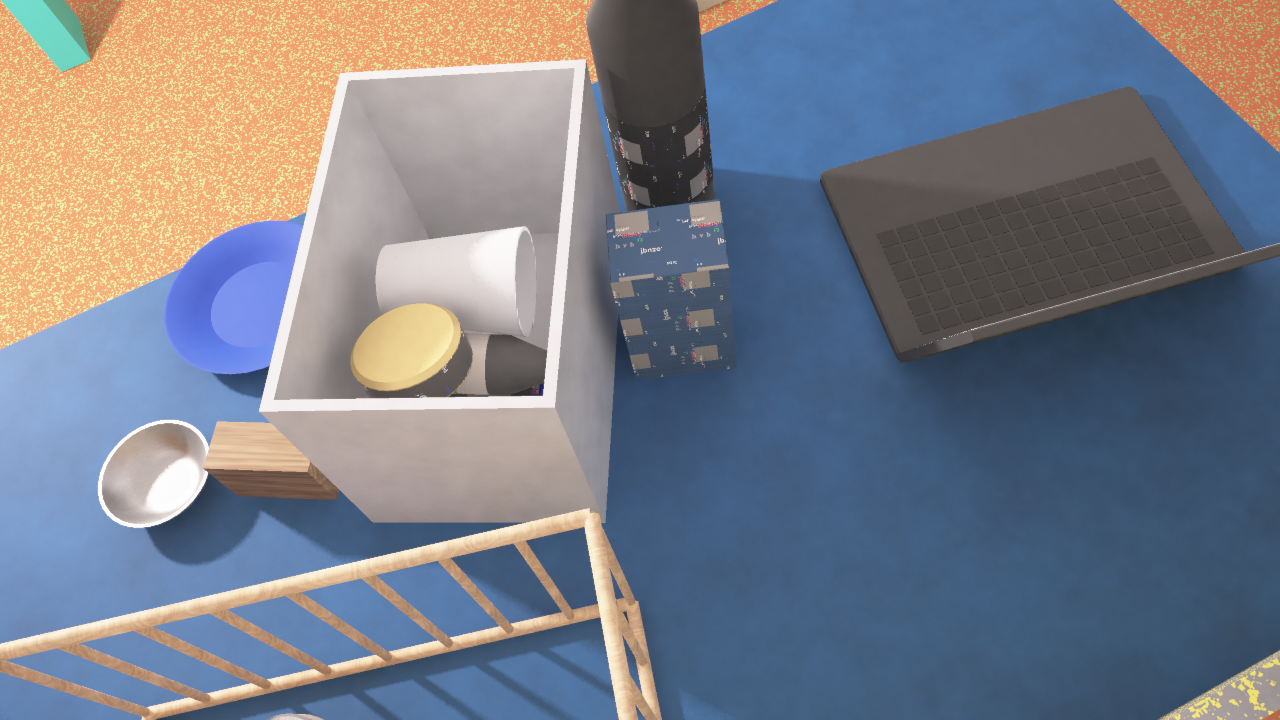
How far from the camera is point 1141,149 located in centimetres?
94.7

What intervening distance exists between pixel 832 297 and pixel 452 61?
5.511ft

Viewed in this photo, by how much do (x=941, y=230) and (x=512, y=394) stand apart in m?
0.416

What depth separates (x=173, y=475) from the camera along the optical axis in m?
0.914

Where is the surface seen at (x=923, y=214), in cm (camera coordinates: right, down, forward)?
(26.0, -13.3, 94.2)

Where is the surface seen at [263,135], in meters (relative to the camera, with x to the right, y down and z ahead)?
(-0.850, -0.507, 2.321)

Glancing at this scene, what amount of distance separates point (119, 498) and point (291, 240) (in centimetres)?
28.7

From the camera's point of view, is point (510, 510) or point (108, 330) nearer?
point (510, 510)

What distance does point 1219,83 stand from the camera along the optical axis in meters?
2.075

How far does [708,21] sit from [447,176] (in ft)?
5.123

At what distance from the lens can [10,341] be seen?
6.980ft

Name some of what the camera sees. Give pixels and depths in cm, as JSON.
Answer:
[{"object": "plate", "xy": [233, 298], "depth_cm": 100.0}, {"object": "box", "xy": [672, 288], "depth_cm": 78.2}]

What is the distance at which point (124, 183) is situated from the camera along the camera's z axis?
230.1 cm

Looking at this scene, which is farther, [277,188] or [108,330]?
[277,188]

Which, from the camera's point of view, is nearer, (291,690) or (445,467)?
(445,467)

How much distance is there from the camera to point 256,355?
956 mm

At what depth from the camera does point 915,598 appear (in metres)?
0.790

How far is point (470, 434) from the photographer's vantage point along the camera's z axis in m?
0.701
